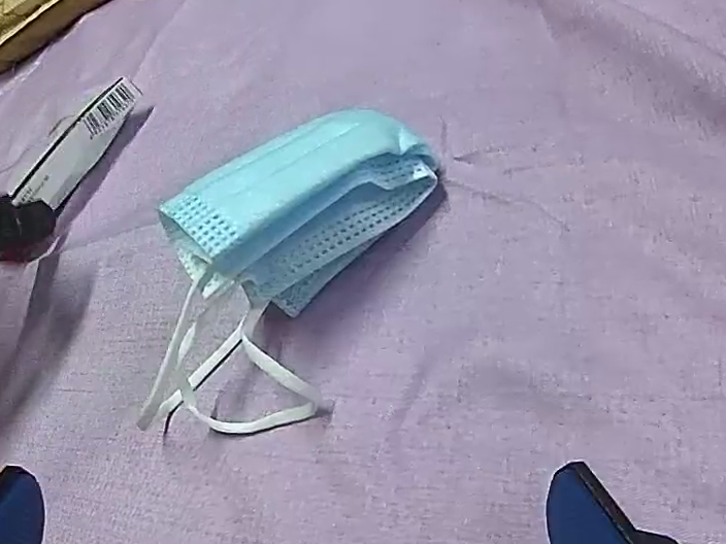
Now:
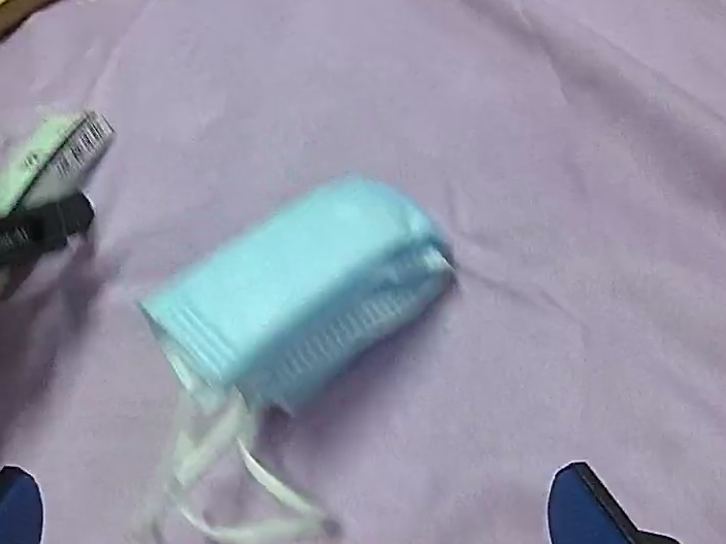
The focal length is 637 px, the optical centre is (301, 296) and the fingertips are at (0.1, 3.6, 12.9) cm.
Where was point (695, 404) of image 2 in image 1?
[672, 287]
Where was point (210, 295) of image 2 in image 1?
[215, 194]
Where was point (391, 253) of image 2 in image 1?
[380, 162]
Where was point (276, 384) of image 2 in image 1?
[277, 285]
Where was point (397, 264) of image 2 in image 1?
[386, 173]
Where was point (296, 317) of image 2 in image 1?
[289, 210]
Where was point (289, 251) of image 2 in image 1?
[287, 160]
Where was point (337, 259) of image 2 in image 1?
[329, 165]
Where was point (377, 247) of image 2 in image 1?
[367, 156]
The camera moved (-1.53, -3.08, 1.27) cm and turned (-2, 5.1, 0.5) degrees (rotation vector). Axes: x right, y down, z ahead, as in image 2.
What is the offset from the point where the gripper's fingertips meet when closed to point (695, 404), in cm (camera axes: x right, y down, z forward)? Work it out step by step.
Same point in image 1: (672, 287)
Lens distortion: too large to triangulate
Estimated depth ≈ 11.8 cm
Right of the camera ≈ 8.6 cm
Down from the camera ≈ 2.3 cm
From the fingertips = (right, down, depth) - fingertips = (8.6, 2.3, 11.8) - (0.1, 3.6, 12.9) = (8.5, -1.3, -1.1) cm
Would the fingertips close on that exact spot? no
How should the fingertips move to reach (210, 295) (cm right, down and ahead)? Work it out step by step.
Same point in image 1: (215, 194)
Lens distortion: small
Corrected for the turn = (215, 194) rotated by (2, -5.1, -0.5) degrees = (155, 170)
Parallax in y = 170 - 295 = -125 px
Pixels from centre = 170 - 296 = -126 px
Depth = (focal length × move down - pixels from centre × move ahead) / parallax = (637 × (-3.08) - (-126) × 1.27) / (-125) = (-1961.96 - (-160.02)) / (-125) = -1801.94 / (-125) = 14.4 cm
Right of the camera = (x - centre x) × depth / focal length = (210 - 301) × 14.4 / 637 = -2.1 cm
Down from the camera = (y - centre y) × depth / focal length = (295 - 296) × 14.4 / 637 = 0.0 cm
From the fingertips = (right, down, depth) - fingertips = (-2.1, 0.0, 14.4) - (0.1, 3.6, 12.9) = (-2.2, -3.6, 1.5) cm
Would the fingertips close on that exact spot? no
